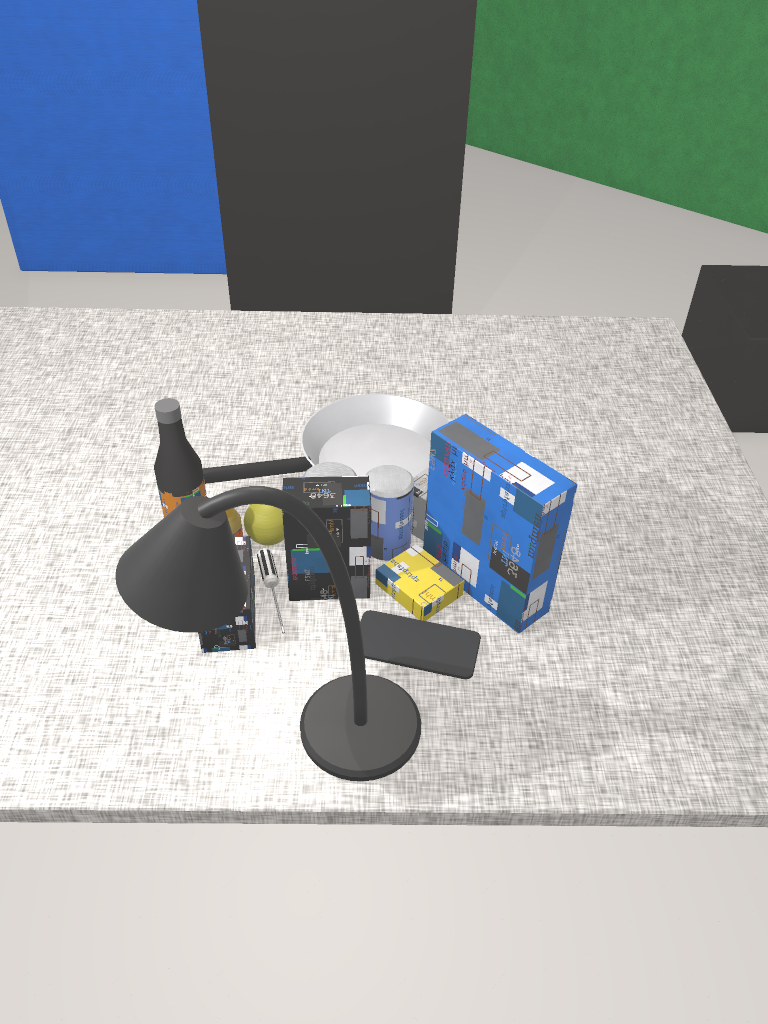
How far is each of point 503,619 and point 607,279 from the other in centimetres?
243.5

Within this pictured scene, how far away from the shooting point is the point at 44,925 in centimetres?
140.4

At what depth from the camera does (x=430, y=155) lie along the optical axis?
7.654 feet

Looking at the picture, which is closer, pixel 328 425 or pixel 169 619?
pixel 169 619

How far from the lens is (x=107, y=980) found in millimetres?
1344

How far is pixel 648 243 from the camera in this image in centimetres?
343.6

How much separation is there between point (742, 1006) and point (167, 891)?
948mm

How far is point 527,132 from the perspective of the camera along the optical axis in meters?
4.02

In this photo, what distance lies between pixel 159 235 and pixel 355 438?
2049mm

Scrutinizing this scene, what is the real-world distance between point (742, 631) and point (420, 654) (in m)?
0.42

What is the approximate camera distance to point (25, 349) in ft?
5.09

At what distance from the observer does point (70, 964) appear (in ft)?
4.46

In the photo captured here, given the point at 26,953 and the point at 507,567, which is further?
the point at 26,953

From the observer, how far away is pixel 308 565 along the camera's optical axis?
1.06 m

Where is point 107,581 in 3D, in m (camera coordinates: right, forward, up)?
(-0.366, 1.126, -0.092)

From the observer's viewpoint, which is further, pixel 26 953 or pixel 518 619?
pixel 26 953

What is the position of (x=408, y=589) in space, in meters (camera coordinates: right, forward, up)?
(0.031, 1.087, -0.099)
